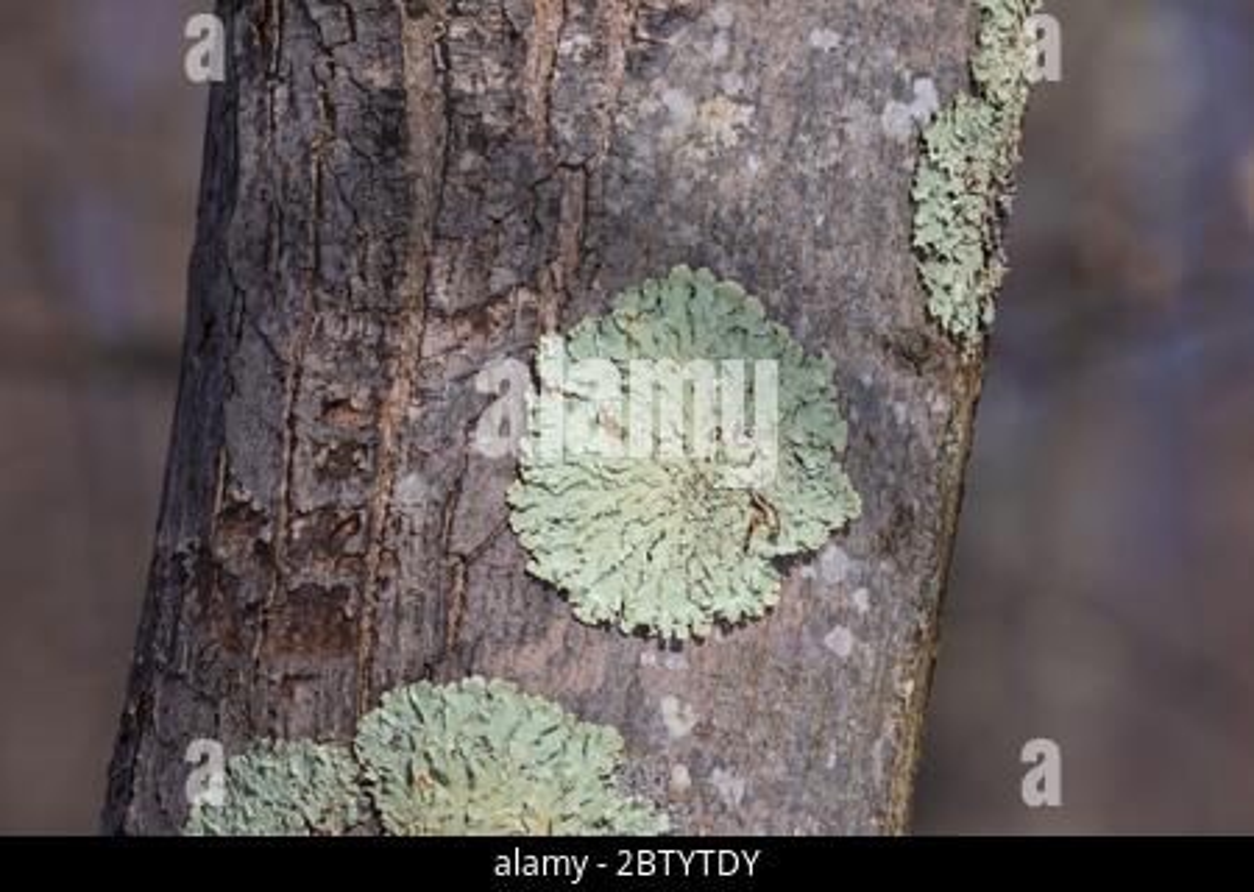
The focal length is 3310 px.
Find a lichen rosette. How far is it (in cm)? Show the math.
Location: (695, 494)
Endpoints: (614, 623), (745, 294)
Span in pixels = sqrt((745 - 614)**2 + (623 - 294)**2) = 354 px
Physical span ~ 8.0 cm
Distance = focal length * physical span / span in pixels = 3310 * 8.0 / 354 = 74.8 cm
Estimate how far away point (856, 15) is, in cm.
76.4
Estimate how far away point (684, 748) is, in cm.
73.5
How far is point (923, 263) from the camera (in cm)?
76.9
